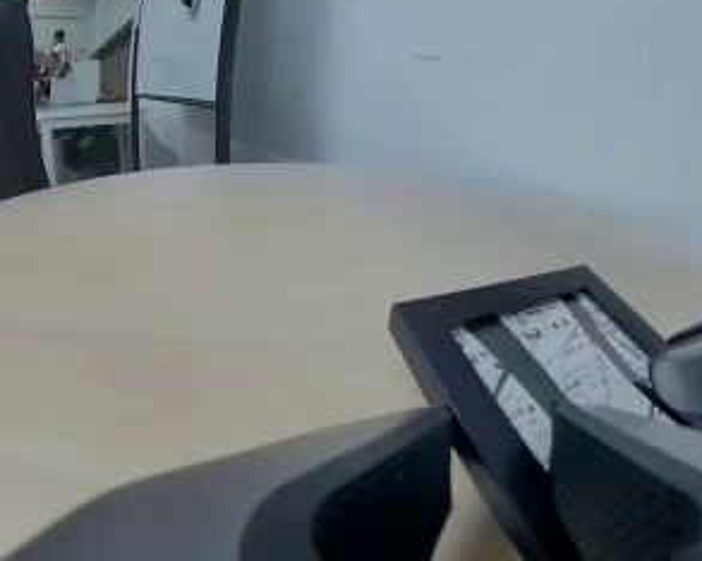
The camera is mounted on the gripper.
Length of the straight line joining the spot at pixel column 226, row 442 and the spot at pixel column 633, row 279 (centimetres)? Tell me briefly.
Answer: 35.9 cm
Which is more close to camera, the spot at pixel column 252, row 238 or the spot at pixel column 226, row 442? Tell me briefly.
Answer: the spot at pixel column 226, row 442
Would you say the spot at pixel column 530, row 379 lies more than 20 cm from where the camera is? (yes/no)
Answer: no
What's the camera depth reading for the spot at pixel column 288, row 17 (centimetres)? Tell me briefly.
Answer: It's about 106.4 cm away.
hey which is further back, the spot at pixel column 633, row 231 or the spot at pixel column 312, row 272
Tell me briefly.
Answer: The spot at pixel column 633, row 231 is further.
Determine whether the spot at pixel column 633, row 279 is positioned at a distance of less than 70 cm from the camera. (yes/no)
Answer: yes
